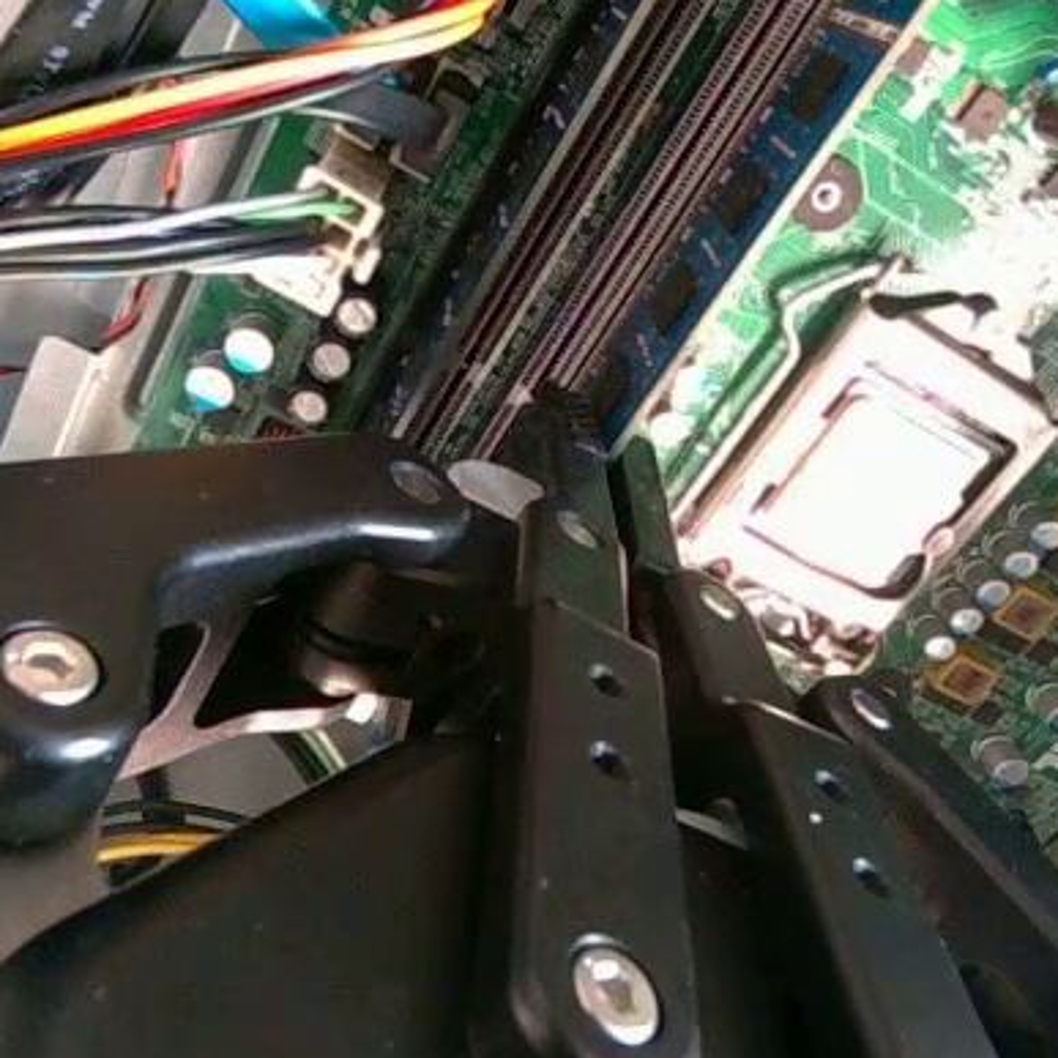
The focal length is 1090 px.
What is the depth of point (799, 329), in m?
0.182
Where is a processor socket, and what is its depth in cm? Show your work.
Position in the image: (900, 436)
Edges: (767, 590), (976, 351)
Apparent size = √((976 - 767)² + (590 - 351)²) = 317 px
Real size ≈ 5.6 cm
Depth = focal length × real size / apparent size = 1090 × 5.6 / 317 = 19.3 cm
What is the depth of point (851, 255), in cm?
17.6
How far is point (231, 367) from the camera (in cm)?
18.0
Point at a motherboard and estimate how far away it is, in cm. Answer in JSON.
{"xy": [969, 285], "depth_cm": 17.9}
